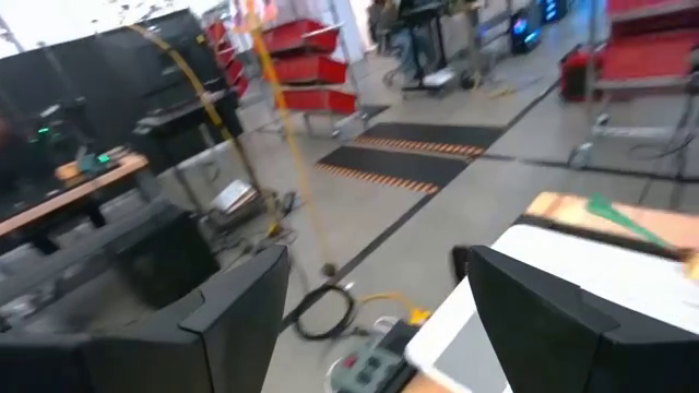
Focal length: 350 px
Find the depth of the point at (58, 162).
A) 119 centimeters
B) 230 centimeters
B
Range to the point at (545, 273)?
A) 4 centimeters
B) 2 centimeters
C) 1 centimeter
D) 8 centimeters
D
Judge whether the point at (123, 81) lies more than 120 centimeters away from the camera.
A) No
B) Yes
B
